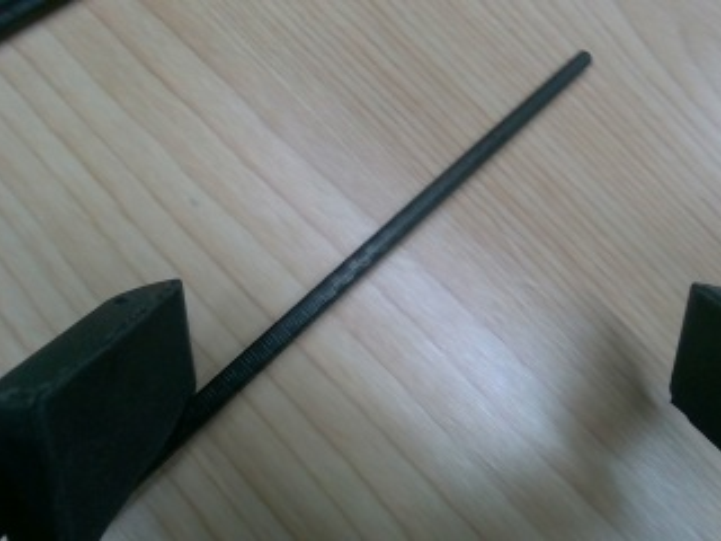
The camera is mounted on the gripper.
Between the thin black rod near column 406, row 222 and the surface at column 172, row 41, how far is it?
7.4 cm.
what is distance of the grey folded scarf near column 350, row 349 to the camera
Grey folded scarf not found.
